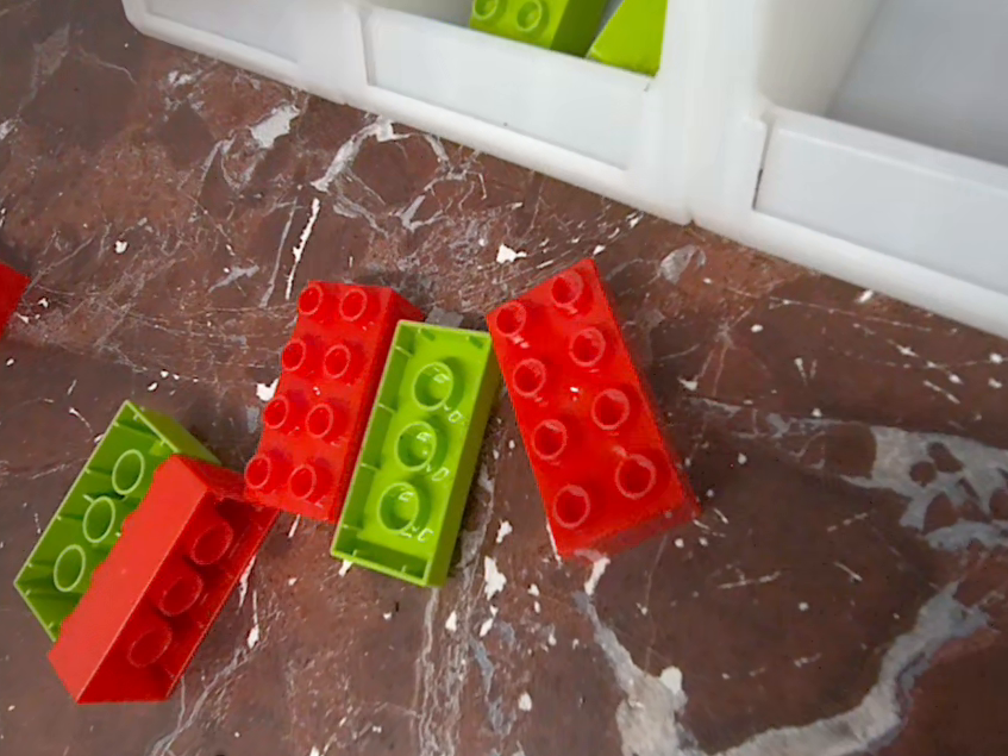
Were the red lego @ (609, 481) swapped with the green lego @ (434, 397), would the red lego @ (609, 481) move toward the left side of the frame?
yes

Suppose the frame gets spun around a half turn. Would the red lego @ (609, 481) then be to the left or right of the green lego @ (434, 397)?
left

